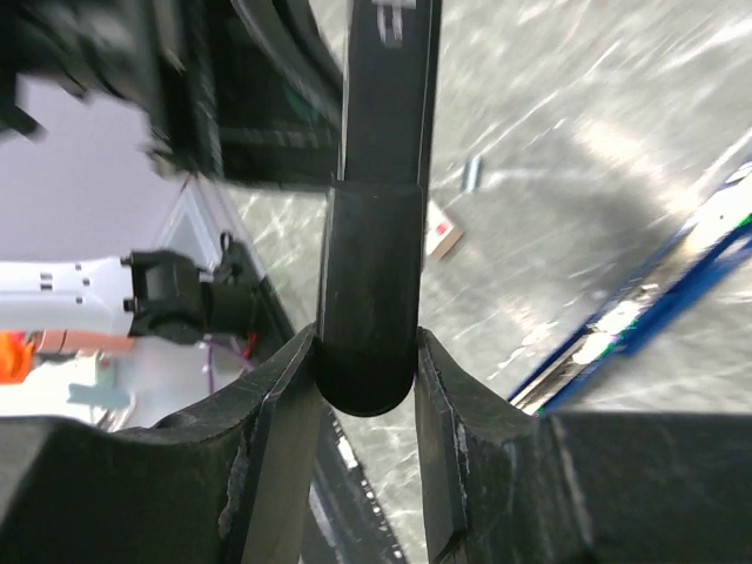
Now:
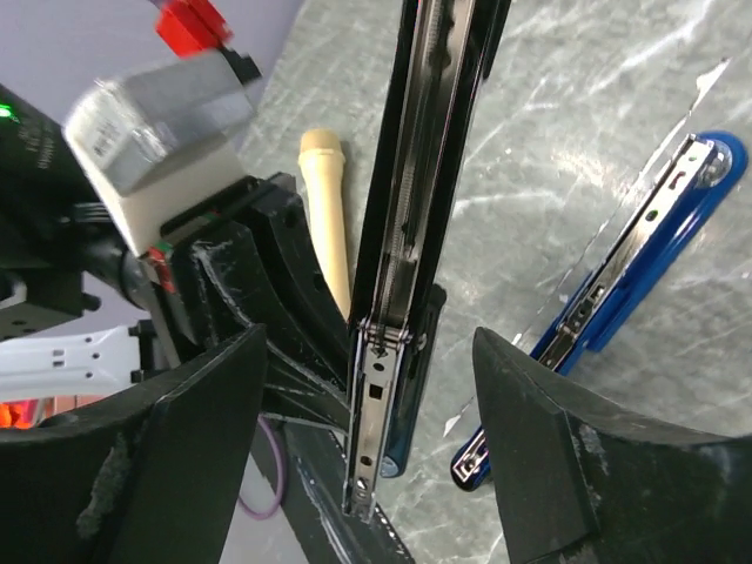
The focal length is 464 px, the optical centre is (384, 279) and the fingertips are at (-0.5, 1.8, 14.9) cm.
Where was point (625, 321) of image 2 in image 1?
[665, 331]
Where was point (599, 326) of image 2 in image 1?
[637, 332]
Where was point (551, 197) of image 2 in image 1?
[603, 180]
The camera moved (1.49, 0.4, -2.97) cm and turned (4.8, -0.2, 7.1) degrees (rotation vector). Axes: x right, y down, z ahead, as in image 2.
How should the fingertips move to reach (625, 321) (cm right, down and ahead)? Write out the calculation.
Match in image 1: (665, 331)
Lens distortion: small
With the camera's turn undone = (665, 331) rotated by (-4.8, 0.2, -7.1) degrees = (677, 335)
Disparity in x = 677 − 625 = 52 px
Pixels from centre = 677 − 384 = 293 px
Depth = (focal length × move right − pixels from centre × move ahead) ÷ disparity = (464 × 1.49 − 293 × (-2.97)) ÷ 52 = (691.36 − (-870.21)) ÷ 52 = 1561.57 ÷ 52 = 30.0 cm
Right of the camera = (x − centre x) × depth ÷ focal length = (625 − 384) × 30.0 ÷ 464 = 15.6 cm
Down from the camera = (y − centre y) × depth ÷ focal length = (321 − 279) × 30.0 ÷ 464 = 2.7 cm
From the fingertips = (right, down, depth) − fingertips = (15.6, 2.7, 30.0) − (-0.5, 1.8, 14.9) = (16.1, 0.9, 15.1) cm
If I closed now, would that point be between the fingertips? no
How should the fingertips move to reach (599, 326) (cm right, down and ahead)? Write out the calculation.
Match in image 1: (637, 332)
Lens distortion: small
With the camera's turn undone = (637, 332) rotated by (-4.8, 0.2, -7.1) degrees = (649, 339)
Disparity in x = 649 − 599 = 50 px
Pixels from centre = 649 − 384 = 265 px
Depth = (focal length × move right − pixels from centre × move ahead) ÷ disparity = (464 × 1.49 − 265 × (-2.97)) ÷ 50 = (691.36 − (-787.05)) ÷ 50 = 1478.41 ÷ 50 = 29.6 cm
Right of the camera = (x − centre x) × depth ÷ focal length = (599 − 384) × 29.6 ÷ 464 = 13.7 cm
Down from the camera = (y − centre y) × depth ÷ focal length = (326 − 279) × 29.6 ÷ 464 = 3.0 cm
From the fingertips = (right, down, depth) − fingertips = (13.7, 3.0, 29.6) − (-0.5, 1.8, 14.9) = (14.2, 1.2, 14.7) cm
If I closed now, would that point be between the fingertips? no
